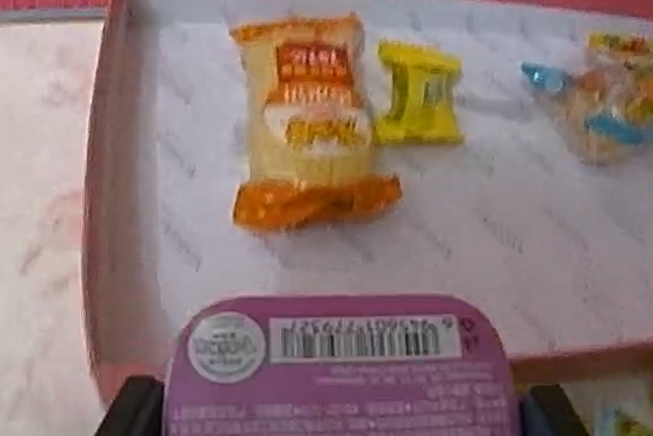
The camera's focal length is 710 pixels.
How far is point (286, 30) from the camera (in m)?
0.26
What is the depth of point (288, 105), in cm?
23.0
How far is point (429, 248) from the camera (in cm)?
23.2
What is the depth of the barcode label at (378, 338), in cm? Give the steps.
True size ≈ 3.2 cm
Edges: (269, 341), (459, 337)
Apparent size = √((459 − 269)² + (341 − 337)²) = 190 px
Depth = focal length × true size ÷ apparent size = 710 × 3.2 ÷ 190 = 12.0 cm
